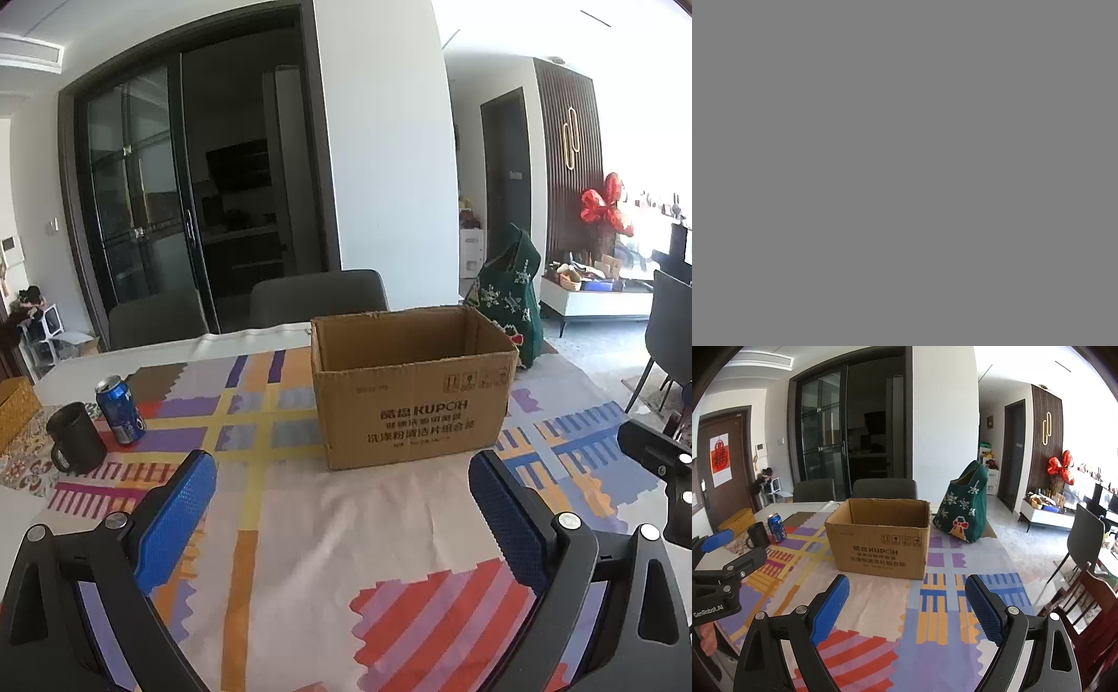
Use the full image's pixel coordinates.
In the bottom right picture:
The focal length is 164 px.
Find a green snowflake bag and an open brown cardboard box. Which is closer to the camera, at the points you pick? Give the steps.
Green snowflake bag: at (966, 506), depth ≈ 46.9 cm
Open brown cardboard box: at (880, 548), depth ≈ 34.1 cm
Depths: 34.1 < 46.9
Closer: open brown cardboard box
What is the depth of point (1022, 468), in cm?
203.8
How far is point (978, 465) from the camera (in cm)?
46.4
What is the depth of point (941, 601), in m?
0.328
